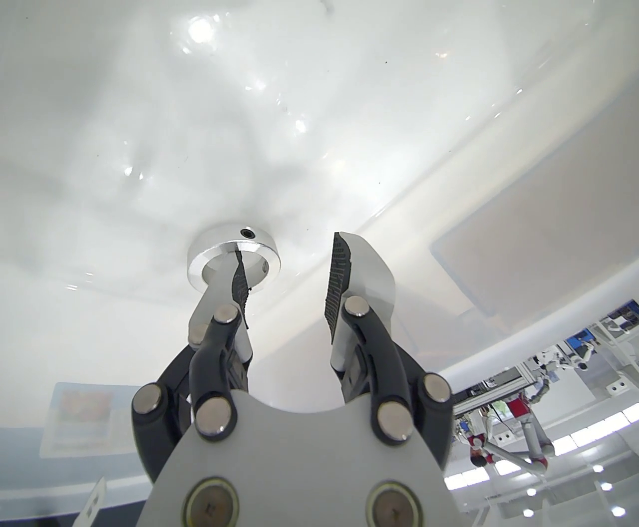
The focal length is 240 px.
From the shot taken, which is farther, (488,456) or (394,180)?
(488,456)

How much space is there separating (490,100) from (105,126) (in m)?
0.171

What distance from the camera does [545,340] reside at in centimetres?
8.6

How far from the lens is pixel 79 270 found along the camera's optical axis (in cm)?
12.2

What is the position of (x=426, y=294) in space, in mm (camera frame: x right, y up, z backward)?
(98, -32, -192)

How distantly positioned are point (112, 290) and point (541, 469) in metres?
3.936

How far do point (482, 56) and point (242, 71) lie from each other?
104 mm

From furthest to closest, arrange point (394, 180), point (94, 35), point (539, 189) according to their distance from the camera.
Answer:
point (539, 189)
point (394, 180)
point (94, 35)

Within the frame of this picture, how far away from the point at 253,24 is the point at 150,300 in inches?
6.15

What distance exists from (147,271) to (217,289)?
2.46 inches

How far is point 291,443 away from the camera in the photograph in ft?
0.175

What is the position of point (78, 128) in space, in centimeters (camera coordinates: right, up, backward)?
(-7.8, 4.4, -7.9)

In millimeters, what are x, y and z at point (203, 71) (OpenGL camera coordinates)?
(-34, 61, -78)

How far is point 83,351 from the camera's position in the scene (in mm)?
176

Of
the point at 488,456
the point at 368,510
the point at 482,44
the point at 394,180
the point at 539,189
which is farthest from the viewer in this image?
the point at 488,456

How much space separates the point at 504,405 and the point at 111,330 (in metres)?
3.684

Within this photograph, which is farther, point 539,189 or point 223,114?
point 539,189

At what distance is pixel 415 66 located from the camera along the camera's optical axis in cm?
9.4

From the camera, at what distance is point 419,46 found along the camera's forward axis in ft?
0.291

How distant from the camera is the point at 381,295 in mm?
95

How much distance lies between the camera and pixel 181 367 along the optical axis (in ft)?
0.252

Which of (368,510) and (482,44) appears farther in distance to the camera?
(482,44)

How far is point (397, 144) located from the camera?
4.70 inches
